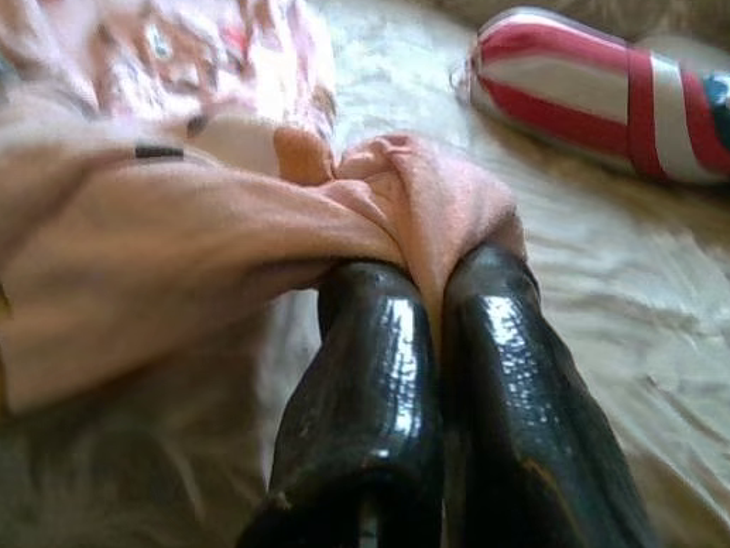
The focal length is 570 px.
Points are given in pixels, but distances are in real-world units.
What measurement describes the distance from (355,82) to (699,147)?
0.623 meters

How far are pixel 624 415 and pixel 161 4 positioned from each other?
2.806 ft

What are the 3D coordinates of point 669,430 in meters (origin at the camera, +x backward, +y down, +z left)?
(-0.588, 0.162, -0.316)

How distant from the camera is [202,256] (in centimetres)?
9.0

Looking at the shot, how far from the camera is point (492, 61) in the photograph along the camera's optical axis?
994mm

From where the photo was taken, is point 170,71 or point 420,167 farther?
point 170,71

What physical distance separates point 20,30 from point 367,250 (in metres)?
0.742

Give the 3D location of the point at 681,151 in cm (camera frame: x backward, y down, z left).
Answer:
(-98.7, -21.8, -56.5)

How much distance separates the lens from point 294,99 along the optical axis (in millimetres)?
781

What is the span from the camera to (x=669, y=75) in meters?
0.963

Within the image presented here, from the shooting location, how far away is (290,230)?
0.088 meters

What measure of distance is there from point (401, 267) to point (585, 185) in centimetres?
99.3

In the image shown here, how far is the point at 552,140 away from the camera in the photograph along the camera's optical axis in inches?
40.19

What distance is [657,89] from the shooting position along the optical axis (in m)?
0.950

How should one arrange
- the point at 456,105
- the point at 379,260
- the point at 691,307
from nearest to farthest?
1. the point at 379,260
2. the point at 691,307
3. the point at 456,105

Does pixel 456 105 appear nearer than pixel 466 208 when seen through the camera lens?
No

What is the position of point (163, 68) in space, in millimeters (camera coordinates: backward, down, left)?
(-725, -268, 264)

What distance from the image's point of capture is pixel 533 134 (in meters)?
1.043

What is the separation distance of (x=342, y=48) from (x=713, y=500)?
2.946ft

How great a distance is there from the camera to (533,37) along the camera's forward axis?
95.5 cm

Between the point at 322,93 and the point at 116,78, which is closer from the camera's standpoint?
the point at 116,78

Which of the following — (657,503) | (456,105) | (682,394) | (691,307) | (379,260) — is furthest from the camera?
(456,105)

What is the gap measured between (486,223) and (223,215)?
42 mm
